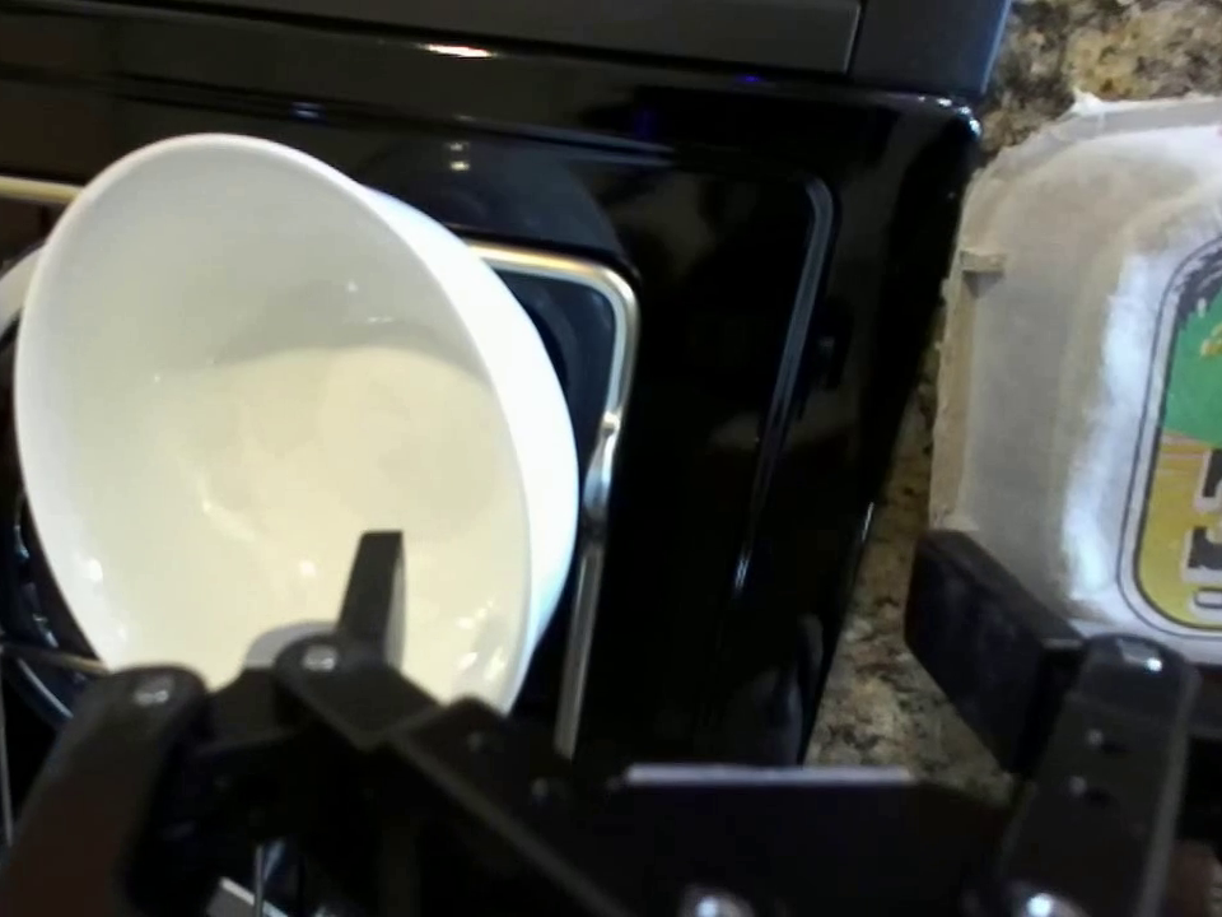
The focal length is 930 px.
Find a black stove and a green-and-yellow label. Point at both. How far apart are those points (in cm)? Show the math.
Black stove: at (705, 148), depth ≈ 20.5 cm
Green-and-yellow label: at (1203, 558), depth ≈ 16.3 cm
Offset across the image ≈ 11.5 cm
Depth offset = 20.5 - 16.3 = 4.2 cm
Straight-line distance = √(offset across the image² + depth offset²) = √(11.5² + 4.2²) = 12.2 cm
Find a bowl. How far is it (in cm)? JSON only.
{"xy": [287, 392], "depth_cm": 22.5}
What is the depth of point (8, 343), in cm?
25.0
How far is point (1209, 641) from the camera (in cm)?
16.6
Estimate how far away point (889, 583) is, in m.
0.240
